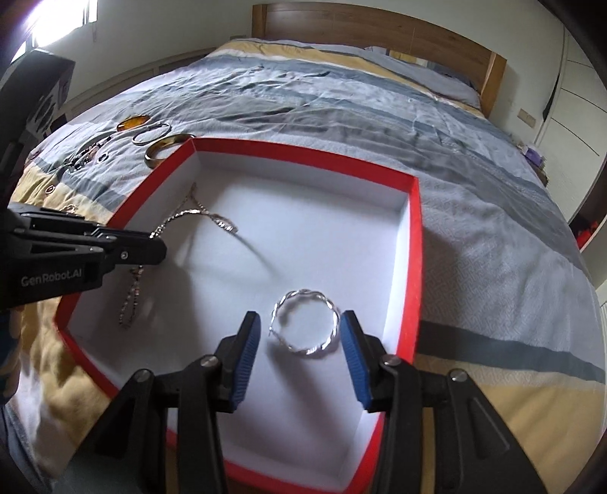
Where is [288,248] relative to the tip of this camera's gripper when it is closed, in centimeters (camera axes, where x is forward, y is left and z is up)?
(3.0, 0.9, 4.2)

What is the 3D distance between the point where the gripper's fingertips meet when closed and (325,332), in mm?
15

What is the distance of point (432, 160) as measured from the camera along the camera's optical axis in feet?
0.86

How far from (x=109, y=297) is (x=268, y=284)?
0.400ft

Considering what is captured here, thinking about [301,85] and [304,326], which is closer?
[304,326]

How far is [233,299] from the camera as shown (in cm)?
13.7

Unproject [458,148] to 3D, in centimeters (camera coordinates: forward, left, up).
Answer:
(33.3, -30.2, 20.5)

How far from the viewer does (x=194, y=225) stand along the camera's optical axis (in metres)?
0.17

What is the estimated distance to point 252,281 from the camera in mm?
145

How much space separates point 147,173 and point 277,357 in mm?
237

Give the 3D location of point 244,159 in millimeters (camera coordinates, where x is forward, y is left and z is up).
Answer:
(190, 49, 85)

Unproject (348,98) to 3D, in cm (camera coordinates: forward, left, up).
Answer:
(43.1, -10.9, 35.3)

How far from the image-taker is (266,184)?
19.5cm

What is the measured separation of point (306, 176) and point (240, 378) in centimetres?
15.8

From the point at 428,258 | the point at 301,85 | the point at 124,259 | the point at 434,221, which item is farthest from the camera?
the point at 301,85

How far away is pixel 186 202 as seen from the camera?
7.12 inches

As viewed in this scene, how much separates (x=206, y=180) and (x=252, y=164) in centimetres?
4.6

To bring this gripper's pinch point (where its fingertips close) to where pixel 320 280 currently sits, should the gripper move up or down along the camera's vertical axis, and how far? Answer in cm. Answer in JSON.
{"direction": "up", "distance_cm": 2.1}

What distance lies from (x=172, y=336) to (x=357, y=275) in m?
0.12

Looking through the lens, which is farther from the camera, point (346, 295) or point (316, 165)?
point (316, 165)

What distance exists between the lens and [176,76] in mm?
662

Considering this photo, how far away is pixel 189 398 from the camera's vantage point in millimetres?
57

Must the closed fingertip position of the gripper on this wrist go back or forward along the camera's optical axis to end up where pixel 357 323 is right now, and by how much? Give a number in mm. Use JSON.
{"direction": "back", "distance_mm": 25}

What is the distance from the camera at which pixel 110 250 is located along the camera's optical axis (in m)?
0.10

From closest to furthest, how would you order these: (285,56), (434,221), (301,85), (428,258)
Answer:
(428,258), (434,221), (301,85), (285,56)

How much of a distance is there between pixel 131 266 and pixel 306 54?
1.33 m

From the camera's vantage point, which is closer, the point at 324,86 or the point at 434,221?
the point at 434,221
